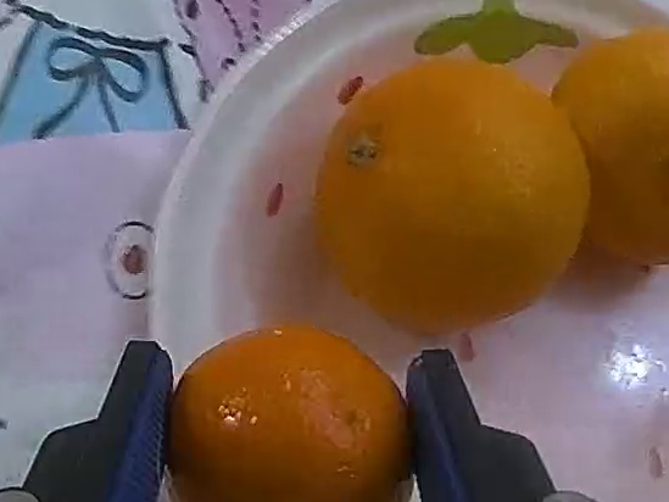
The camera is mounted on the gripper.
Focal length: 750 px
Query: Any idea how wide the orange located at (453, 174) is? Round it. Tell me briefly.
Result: Around 6 cm, I'd say.
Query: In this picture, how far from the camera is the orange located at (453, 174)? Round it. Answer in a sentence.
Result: I'd say 15 cm.
